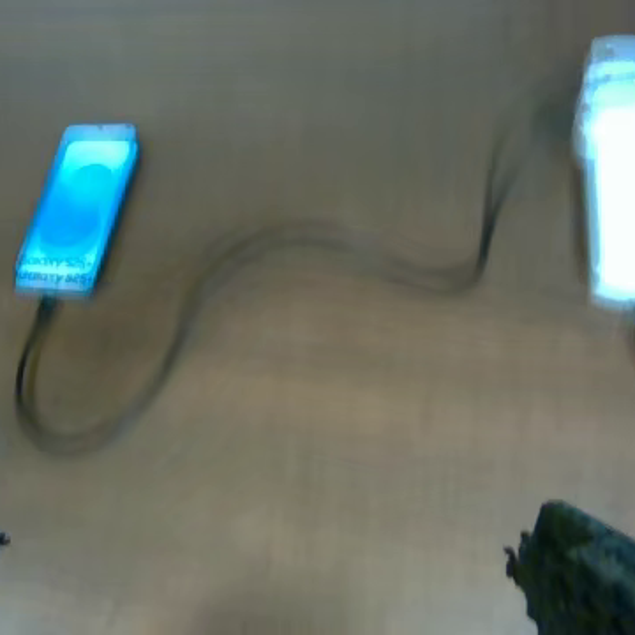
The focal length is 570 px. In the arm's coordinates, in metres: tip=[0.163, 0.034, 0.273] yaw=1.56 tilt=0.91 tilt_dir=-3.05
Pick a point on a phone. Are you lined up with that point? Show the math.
Phone: at (64, 249)
Where the gripper would land if it went straight down: (327, 584)
Offset right in the image ≈ -0.208 m
Offset up in the image ≈ 0.256 m
Image right, in the arm's axes = (cos(yaw), sin(yaw)) = (cos(1.56), sin(1.56)) = (0.011, 1.000)
Image up, in the arm's axes = (-sin(yaw), cos(yaw)) = (-1.000, 0.011)
Move = offset right × image right + offset up × image up = -0.208 × (0.011, 1.000) + 0.256 × (-1.000, 0.011) = (-0.258, -0.205) m
Goal = tip + move = (0.163, 0.034) + (-0.258, -0.205) = (-0.095, -0.171) m
Distance to move = √((-0.258)² + (-0.205)²) = 0.330 m
Lined up (within 0.02 m)? 0.330 ≥ 0.02, so no
